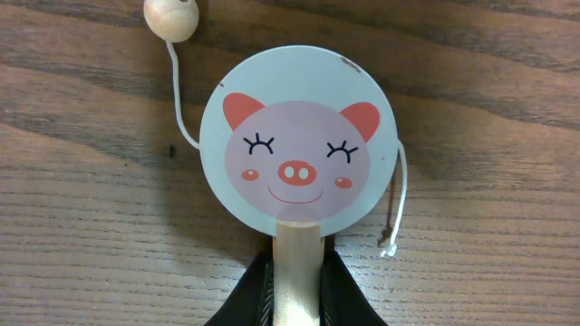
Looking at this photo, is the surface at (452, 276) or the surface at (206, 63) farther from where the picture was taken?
The surface at (452, 276)
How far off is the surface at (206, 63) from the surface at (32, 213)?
About 7.1 cm
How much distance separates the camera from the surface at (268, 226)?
About 8.3 cm
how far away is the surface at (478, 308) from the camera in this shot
About 10.7 cm
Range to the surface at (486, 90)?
About 8.2 cm
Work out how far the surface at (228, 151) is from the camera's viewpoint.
About 7.7 cm
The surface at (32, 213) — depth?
About 8.8 cm
